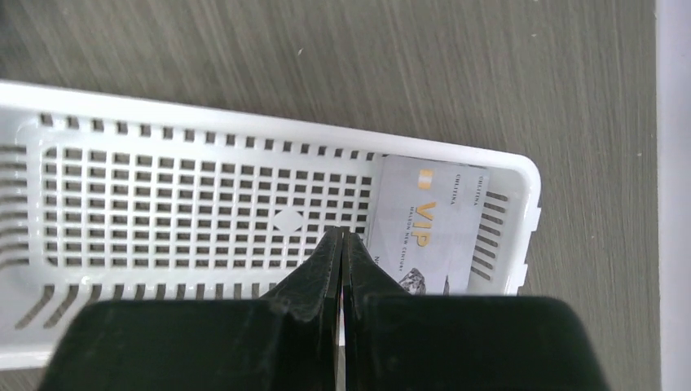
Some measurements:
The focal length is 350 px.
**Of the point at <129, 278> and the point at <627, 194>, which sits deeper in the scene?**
The point at <627, 194>.

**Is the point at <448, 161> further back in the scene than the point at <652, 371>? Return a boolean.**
False

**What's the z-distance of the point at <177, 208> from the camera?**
Approx. 176 mm.

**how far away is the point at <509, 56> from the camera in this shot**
Approx. 226 mm.

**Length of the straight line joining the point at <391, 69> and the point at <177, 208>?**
Approx. 139 mm.

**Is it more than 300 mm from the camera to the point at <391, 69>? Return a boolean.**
False

